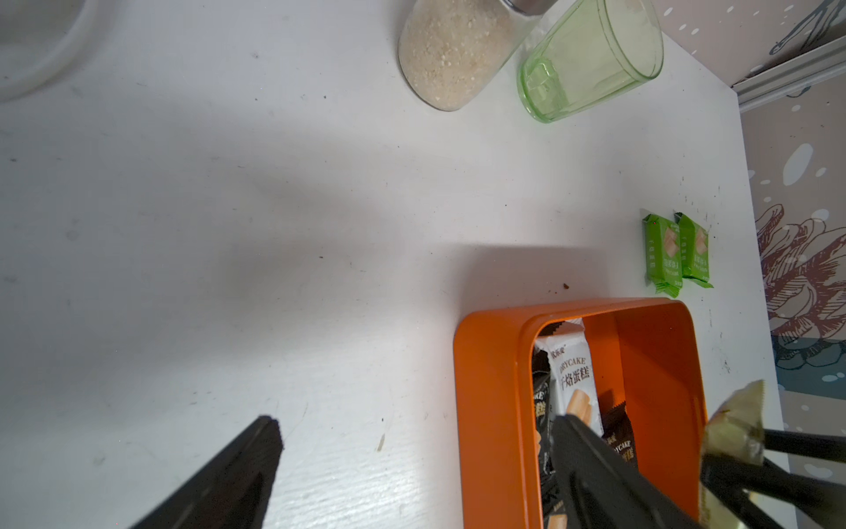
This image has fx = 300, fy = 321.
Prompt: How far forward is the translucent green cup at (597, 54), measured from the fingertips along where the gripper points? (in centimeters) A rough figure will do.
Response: 16 centimeters.

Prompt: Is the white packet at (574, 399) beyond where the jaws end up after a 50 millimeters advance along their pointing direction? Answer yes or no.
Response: Yes.

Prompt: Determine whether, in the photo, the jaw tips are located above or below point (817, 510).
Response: Above.

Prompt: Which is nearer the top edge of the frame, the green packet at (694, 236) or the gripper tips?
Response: The green packet at (694, 236).

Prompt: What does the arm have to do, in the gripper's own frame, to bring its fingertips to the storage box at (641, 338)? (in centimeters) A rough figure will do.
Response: Right by 19 centimeters, down by 9 centimeters and forward by 14 centimeters.

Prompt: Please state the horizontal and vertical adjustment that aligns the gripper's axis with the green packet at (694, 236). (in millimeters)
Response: Right by 327 millimeters and down by 47 millimeters.

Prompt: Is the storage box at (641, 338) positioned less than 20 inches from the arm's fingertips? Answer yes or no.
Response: Yes.

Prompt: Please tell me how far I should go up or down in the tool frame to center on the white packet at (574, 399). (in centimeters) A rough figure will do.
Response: Down by 7 centimeters.

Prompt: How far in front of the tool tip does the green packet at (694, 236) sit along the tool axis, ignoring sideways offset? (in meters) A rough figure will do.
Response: 0.26 meters.

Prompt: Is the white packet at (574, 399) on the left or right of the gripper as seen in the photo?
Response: Right.

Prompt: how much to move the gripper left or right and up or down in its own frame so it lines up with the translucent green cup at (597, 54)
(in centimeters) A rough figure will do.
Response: Right by 12 centimeters and up by 11 centimeters.

